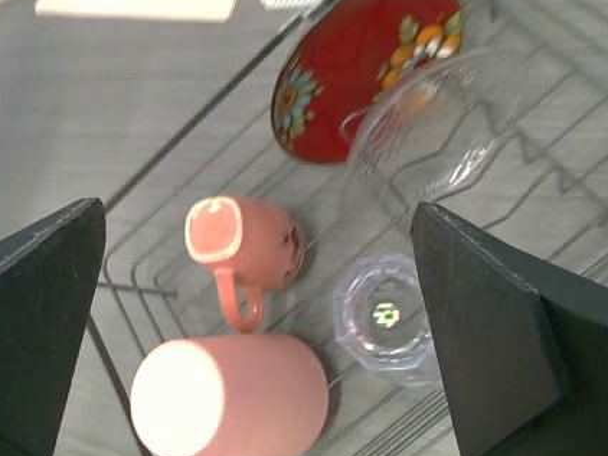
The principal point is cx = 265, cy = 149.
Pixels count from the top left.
the fingertips are the origin. camera axes are x forward, y right, z down. where is the handled pink mug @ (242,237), in metres? Answer: (0.215, -0.012, 0.039)
Estimate where the pink cup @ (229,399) is relative to the camera in 3D, returning x, y, z in metres with axes x forward, y right, z down. Answer: (0.295, -0.019, 0.131)
